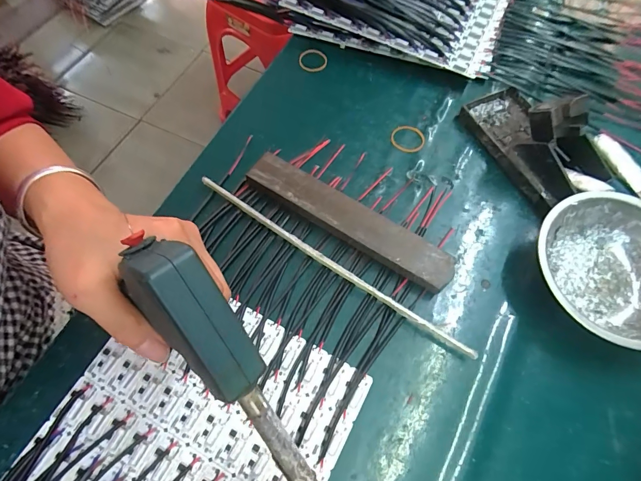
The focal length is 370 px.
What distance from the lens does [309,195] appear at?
338 mm

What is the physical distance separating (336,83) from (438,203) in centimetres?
18.1

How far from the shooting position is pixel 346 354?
0.296 metres

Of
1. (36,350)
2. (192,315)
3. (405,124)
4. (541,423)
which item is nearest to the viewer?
(192,315)

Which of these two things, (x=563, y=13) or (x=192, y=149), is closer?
(x=563, y=13)

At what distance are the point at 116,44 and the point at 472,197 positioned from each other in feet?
5.036

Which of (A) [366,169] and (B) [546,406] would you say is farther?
(A) [366,169]

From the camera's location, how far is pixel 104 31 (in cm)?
138.0

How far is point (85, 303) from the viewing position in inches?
7.94

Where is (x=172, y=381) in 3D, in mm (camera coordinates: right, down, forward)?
(-114, 109, 285)

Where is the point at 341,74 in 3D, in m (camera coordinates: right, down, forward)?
(0.025, -0.191, 0.426)

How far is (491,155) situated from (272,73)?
26.0 cm

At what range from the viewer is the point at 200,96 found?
125.3 cm

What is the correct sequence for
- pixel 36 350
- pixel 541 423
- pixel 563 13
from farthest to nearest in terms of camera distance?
1. pixel 563 13
2. pixel 36 350
3. pixel 541 423

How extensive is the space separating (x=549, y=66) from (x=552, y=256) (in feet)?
0.818

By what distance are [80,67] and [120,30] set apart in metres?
0.205

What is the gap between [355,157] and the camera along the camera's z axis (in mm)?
377

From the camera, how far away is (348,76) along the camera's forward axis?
423mm

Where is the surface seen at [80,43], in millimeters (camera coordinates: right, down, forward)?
(-902, -740, 1394)

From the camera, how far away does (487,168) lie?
0.379 meters

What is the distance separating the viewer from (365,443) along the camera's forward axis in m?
0.272

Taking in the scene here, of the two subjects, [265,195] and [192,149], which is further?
[192,149]

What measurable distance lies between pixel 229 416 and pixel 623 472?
11.20 inches
